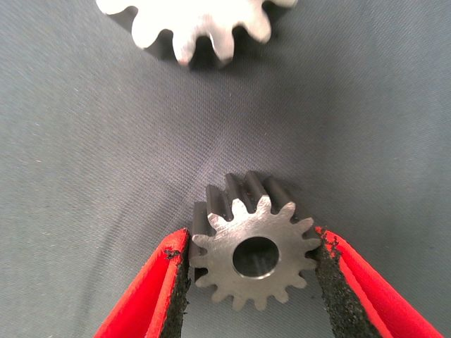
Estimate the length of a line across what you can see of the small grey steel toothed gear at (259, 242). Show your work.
True size ≈ 3.7 cm
Opposite edges: (192, 236), (315, 248)
Size in pixels = √((315 − 192)² + (248 − 236)²) = 124 px
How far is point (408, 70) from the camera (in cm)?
9.9
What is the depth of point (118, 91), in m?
0.090
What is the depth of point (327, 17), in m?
0.091
